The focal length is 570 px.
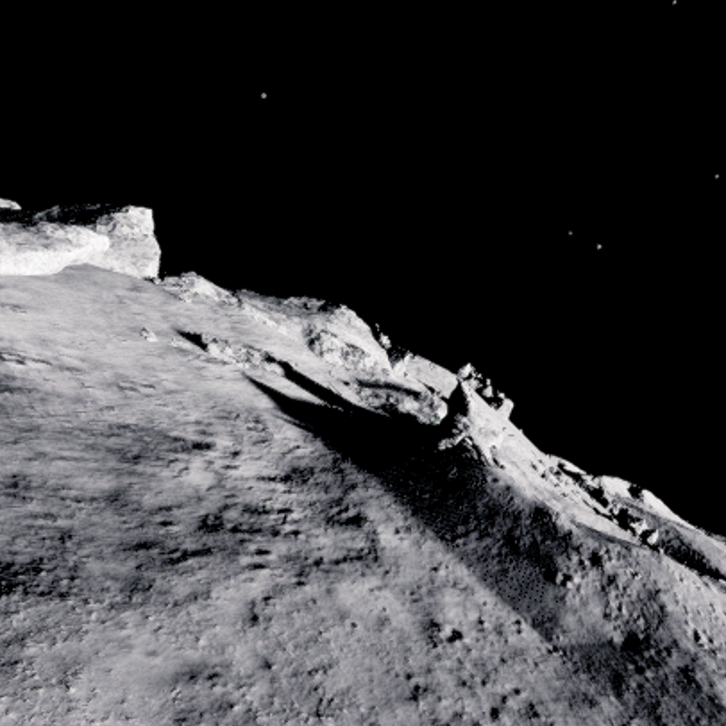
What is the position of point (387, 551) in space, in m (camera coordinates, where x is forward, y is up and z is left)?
(16.56, -5.52, -0.71)

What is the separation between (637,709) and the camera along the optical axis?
12.5 metres

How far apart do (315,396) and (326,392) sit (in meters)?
2.31

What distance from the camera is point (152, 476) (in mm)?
15392

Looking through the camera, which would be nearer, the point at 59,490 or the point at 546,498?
the point at 59,490

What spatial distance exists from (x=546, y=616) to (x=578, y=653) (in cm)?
142

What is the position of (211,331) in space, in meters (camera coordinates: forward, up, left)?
(36.43, 1.91, 9.59)

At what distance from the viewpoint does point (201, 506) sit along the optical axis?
14715mm

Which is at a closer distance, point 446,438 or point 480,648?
point 480,648

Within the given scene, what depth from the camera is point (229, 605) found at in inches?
401

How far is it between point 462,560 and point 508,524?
12.2ft

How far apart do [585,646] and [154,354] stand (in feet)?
70.7

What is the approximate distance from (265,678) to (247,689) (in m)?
0.46

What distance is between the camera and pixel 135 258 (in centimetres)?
4300

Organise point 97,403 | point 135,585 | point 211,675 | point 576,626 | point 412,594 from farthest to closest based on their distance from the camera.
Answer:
1. point 97,403
2. point 576,626
3. point 412,594
4. point 135,585
5. point 211,675

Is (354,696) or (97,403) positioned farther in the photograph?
(97,403)

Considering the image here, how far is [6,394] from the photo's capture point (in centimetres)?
1640

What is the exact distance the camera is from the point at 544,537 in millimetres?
20390

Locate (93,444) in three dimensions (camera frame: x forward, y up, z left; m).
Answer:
(15.83, -2.28, 7.44)

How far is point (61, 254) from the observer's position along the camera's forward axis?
3257 centimetres

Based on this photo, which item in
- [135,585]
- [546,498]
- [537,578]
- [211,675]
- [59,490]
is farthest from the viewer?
[546,498]

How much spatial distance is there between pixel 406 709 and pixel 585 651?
767 centimetres

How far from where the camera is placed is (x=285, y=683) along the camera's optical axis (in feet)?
27.6
